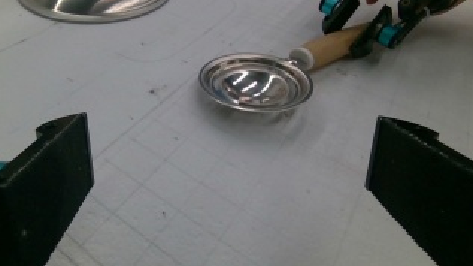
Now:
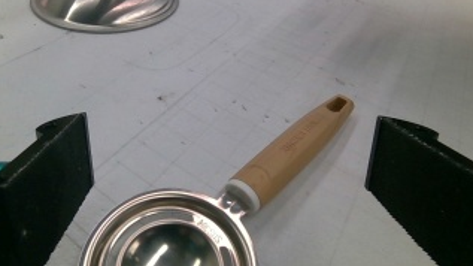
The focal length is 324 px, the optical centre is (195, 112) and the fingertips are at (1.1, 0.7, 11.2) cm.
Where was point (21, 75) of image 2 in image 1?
[5, 69]
